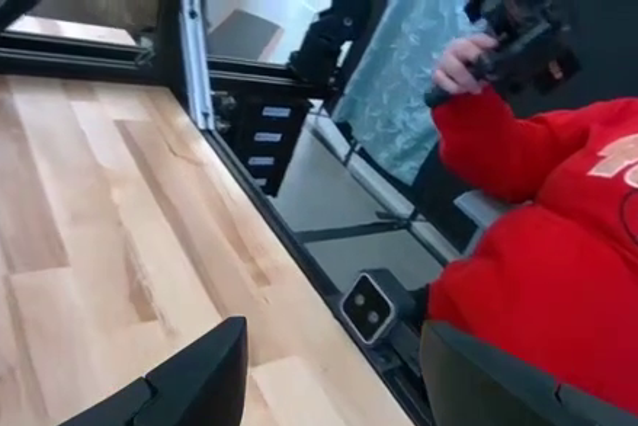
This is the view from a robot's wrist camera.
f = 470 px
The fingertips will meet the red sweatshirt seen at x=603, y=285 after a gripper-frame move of 10 inches right, 4 inches down and 11 inches forward.
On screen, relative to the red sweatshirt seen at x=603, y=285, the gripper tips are lower.
